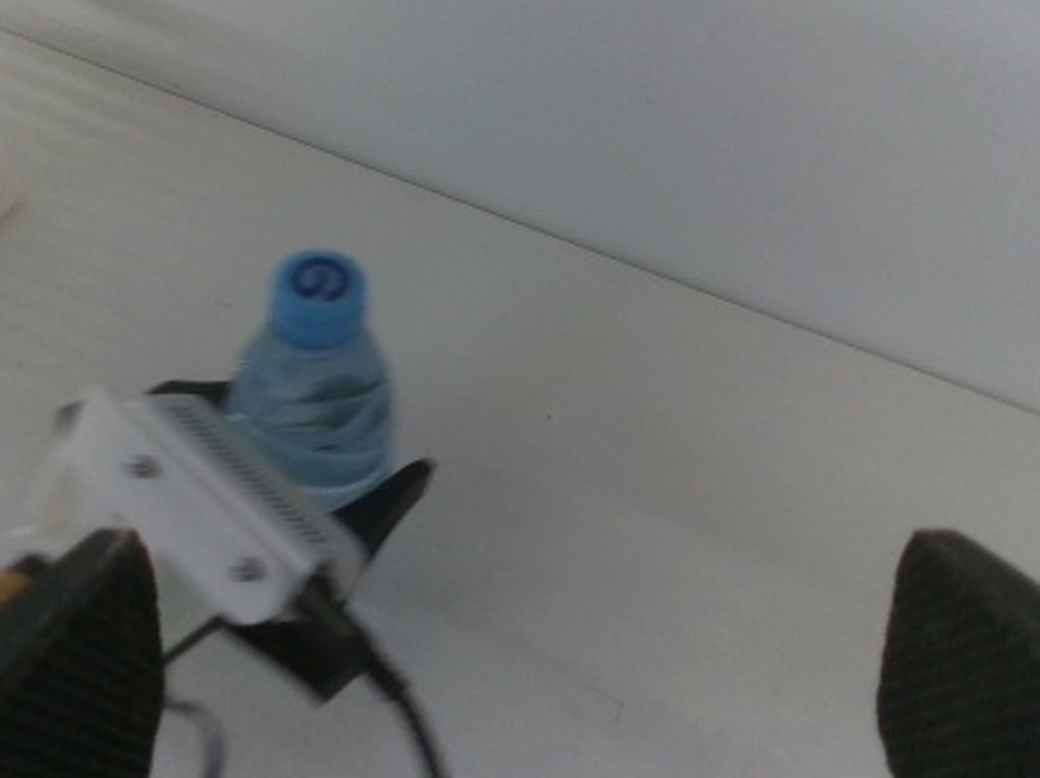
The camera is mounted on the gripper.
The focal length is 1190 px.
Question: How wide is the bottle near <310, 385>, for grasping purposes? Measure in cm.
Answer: 5.7

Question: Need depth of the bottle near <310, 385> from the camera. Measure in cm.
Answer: 41.3

